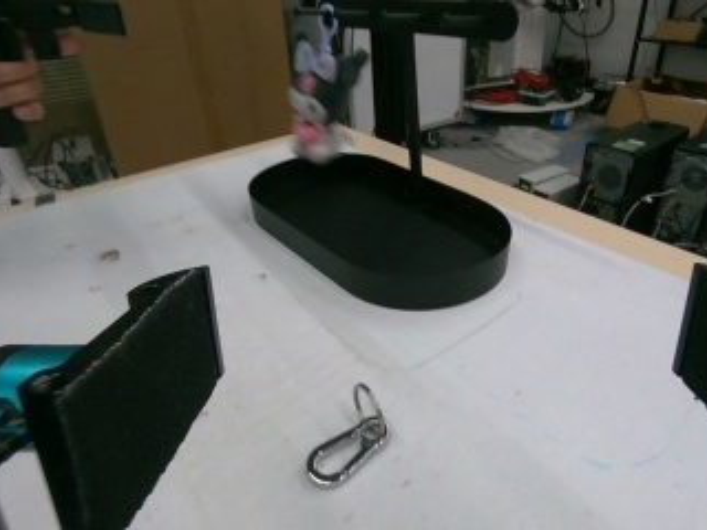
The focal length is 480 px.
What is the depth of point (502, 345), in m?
0.320
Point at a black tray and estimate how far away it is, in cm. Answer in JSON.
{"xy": [407, 239], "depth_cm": 44.4}
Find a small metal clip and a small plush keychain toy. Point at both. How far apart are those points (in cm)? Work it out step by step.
Small metal clip: at (370, 431), depth ~ 26.3 cm
Small plush keychain toy: at (325, 73), depth ~ 45.9 cm
Gap in the image plane ~ 27.9 cm
Depth gap = 45.9 - 26.3 = 19.6 cm
Total distance = sqrt(gap in the image plane**2 + depth gap**2) = sqrt(27.9**2 + 19.6**2) = 34.1 cm
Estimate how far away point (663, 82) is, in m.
2.444
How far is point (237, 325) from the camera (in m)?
0.347
